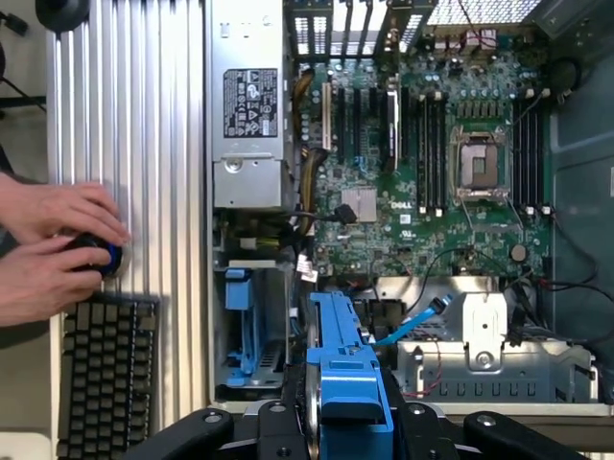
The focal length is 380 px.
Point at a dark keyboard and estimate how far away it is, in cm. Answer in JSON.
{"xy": [107, 356], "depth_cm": 49.4}
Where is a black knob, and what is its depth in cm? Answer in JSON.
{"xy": [86, 240], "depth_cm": 47.7}
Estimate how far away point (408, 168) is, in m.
0.49
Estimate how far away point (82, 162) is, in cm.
53.0
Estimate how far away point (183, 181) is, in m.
0.53
